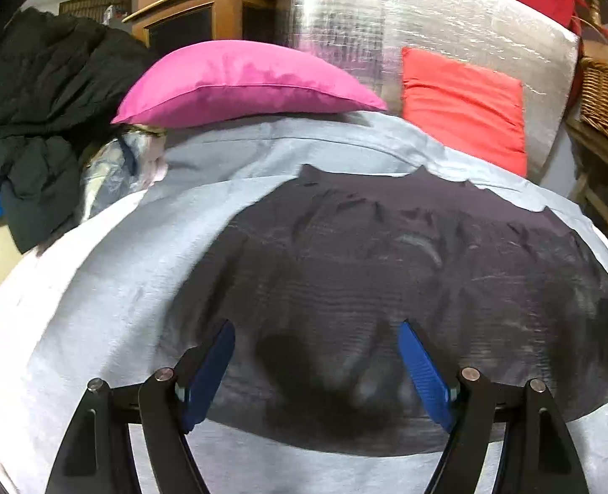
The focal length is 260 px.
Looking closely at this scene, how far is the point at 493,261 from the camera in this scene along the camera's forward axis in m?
0.175

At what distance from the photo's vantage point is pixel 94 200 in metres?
0.305

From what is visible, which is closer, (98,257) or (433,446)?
(433,446)

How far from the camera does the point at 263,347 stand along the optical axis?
140mm

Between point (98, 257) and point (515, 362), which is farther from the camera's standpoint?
point (98, 257)

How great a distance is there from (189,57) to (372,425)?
1.375 ft

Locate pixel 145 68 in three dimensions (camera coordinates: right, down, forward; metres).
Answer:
(-0.278, -0.311, 0.305)

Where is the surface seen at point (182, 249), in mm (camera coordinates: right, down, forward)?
(-126, 3, 250)

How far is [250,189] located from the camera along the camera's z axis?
0.327 meters

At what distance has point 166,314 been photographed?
14.3 centimetres

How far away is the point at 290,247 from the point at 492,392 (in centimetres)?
15.9

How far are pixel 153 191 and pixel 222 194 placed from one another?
5.49 inches

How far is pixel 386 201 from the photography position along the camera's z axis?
24.7cm

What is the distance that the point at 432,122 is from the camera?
497 millimetres

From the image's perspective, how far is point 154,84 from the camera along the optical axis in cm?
24.2

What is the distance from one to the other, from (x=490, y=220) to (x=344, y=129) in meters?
0.250

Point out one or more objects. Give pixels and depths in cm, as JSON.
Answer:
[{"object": "pink pillow", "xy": [240, 87], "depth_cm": 28.0}, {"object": "dark grey garment", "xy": [400, 268], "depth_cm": 17.3}, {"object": "pale grey bedsheet", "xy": [106, 285], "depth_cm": 21.8}, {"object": "red cushion", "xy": [463, 104], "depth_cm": 48.2}]

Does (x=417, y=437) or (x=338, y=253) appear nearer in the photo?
(x=417, y=437)
